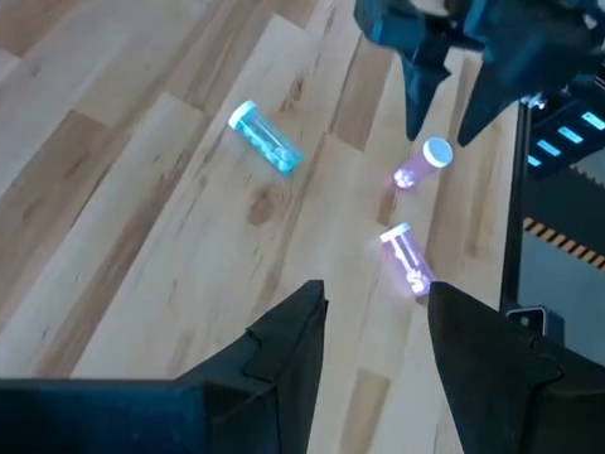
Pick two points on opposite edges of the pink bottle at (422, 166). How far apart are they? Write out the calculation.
True span ≈ 6.2 cm
Edge pixels: (401, 188), (447, 142)
Span in pixels = √((447 − 401)² + (188 − 142)²) = 65 px
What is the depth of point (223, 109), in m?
0.34
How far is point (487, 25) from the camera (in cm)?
27.2
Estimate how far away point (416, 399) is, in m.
0.33
